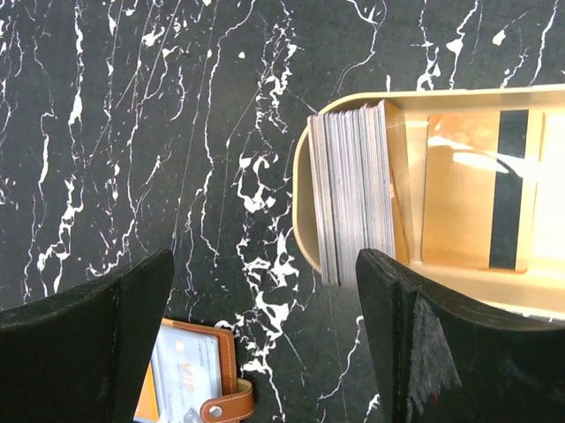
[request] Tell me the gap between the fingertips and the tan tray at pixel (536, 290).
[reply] 0.145 metres
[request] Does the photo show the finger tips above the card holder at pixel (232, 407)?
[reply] yes
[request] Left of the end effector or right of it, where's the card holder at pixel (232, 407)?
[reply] left
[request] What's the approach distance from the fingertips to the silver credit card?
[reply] 0.007 metres
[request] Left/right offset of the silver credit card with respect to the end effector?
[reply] left: 0.071 metres
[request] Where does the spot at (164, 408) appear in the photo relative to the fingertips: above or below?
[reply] below
